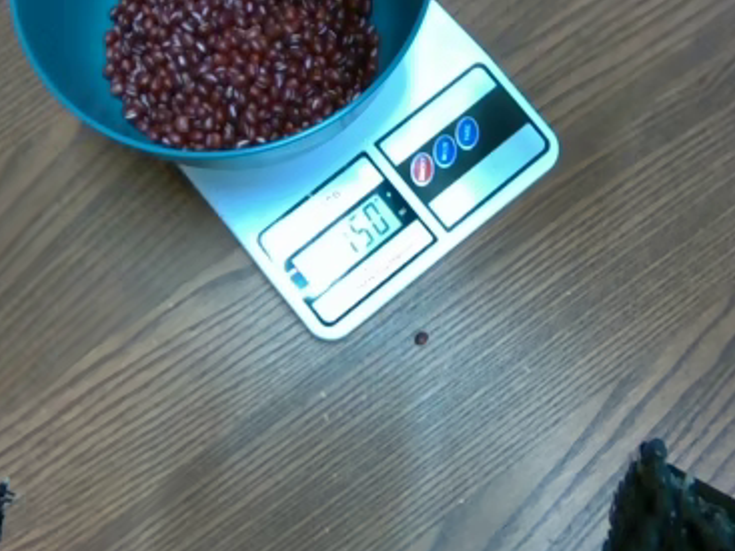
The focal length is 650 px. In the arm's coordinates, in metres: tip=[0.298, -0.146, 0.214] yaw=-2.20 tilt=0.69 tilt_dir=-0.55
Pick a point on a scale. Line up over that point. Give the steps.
Scale: at (477, 167)
Going straight down, the gripper lands at: (343, 434)
Gap right in the image ≈ 0.064 m
Gap up in the image ≈ 0.126 m
Image right, in the arm's axes = (cos(yaw), sin(yaw)) = (cos(-2.20), sin(-2.20)) = (-0.589, -0.808)
Image up, in the arm's axes = (-sin(yaw), cos(yaw)) = (0.808, -0.589)
Move = gap right × image right + gap up × image up = 0.064 × (-0.589, -0.808) + 0.126 × (0.808, -0.589) = (0.064, -0.126) m
Target = tip + move = (0.298, -0.146) + (0.064, -0.126) = (0.362, -0.272) m
Length of the move = √(0.064² + (-0.126)²) = 0.141 m
Lined up before moving (within 0.02 m)? 0.141 ≥ 0.02, so no
